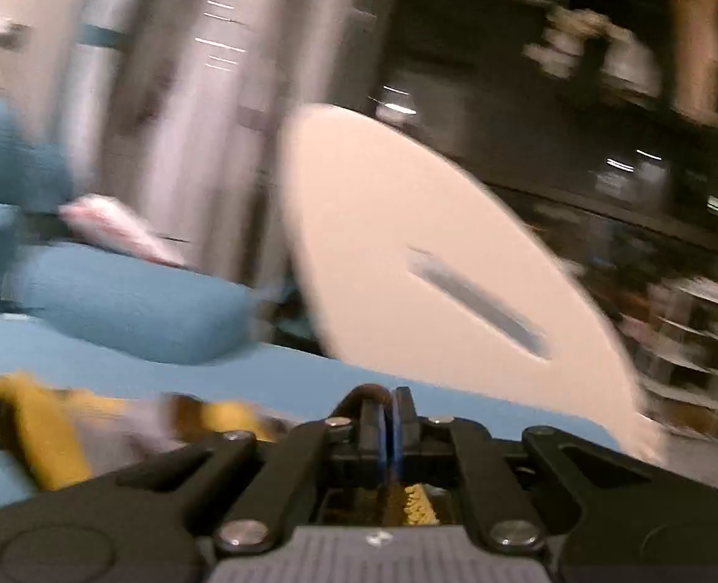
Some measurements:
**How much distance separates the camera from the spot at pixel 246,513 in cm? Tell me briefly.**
Looks like 6.3 centimetres.

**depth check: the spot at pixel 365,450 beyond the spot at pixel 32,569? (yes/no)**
Yes

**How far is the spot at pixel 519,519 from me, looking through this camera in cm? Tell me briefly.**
About 5.8 centimetres from the camera.

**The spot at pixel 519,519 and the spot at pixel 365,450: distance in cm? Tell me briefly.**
4.5 centimetres or so.

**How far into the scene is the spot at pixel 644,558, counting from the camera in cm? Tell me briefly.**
Close to 4.4 centimetres.

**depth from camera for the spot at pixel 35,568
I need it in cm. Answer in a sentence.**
It's 4.2 centimetres away.

